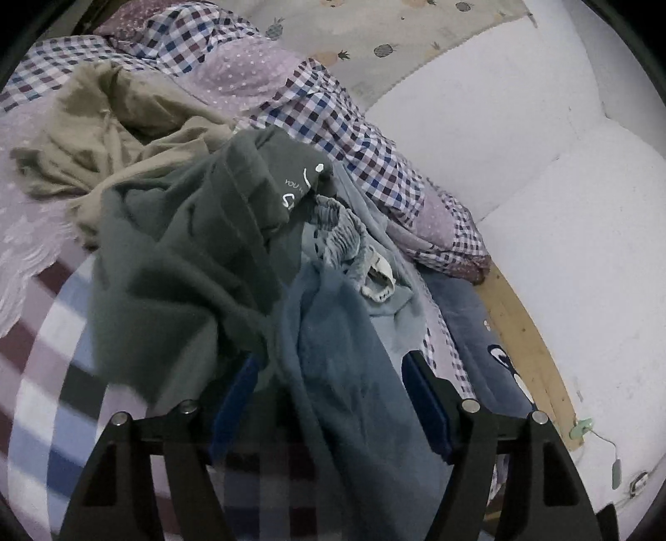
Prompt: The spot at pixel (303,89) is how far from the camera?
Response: 52.6 cm, roughly.

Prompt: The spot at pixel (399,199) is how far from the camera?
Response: 79.8 cm, roughly.

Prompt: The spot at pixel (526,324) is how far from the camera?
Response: 98.5 cm, roughly.

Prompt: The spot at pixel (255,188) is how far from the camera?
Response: 12.7 cm, roughly.

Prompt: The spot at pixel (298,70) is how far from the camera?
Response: 50.5 cm, roughly.

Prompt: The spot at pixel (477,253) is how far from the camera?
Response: 106.7 cm, roughly.

